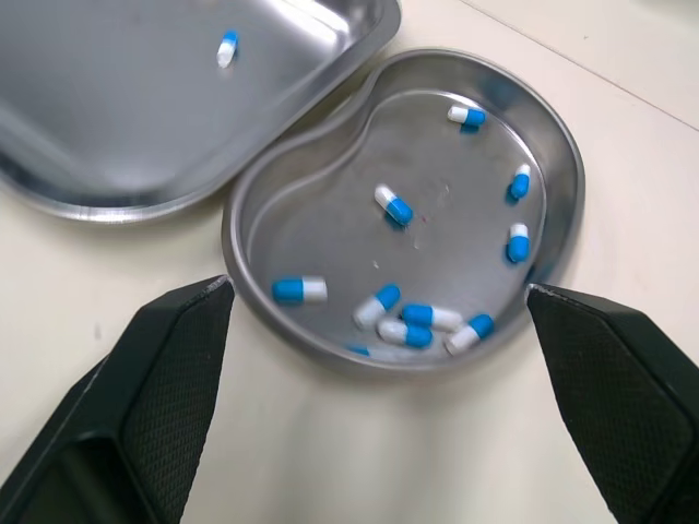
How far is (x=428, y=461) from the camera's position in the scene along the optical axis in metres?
0.142

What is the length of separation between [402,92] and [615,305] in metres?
0.168

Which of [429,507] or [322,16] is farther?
[322,16]

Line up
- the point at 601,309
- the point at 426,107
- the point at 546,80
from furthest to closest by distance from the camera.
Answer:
the point at 546,80
the point at 426,107
the point at 601,309

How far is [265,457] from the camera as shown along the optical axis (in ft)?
0.438

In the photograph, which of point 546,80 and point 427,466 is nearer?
point 427,466

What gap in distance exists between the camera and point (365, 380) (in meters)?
0.152

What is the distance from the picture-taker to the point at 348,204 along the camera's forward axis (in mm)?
187

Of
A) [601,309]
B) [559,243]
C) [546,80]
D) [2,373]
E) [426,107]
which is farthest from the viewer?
[546,80]

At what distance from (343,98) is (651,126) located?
7.50 inches

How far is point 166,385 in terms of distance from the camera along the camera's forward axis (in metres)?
0.065

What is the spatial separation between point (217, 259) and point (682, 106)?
295mm

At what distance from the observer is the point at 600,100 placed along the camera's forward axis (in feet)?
0.830

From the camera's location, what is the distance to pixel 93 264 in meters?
0.152

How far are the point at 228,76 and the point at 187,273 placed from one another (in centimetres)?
10.8

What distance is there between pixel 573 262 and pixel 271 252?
0.135m

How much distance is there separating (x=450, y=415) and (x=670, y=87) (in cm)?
26.9

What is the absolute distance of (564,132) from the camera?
7.83 inches

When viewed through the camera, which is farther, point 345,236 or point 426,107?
point 426,107

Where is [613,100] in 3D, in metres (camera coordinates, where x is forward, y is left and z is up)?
(0.255, -0.159, 0.100)

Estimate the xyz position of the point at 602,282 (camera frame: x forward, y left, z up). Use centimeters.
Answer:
(19.0, -11.2, -0.7)

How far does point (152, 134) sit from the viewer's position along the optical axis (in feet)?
0.598

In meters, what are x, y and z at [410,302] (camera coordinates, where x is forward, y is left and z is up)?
(0.170, -0.023, -0.015)
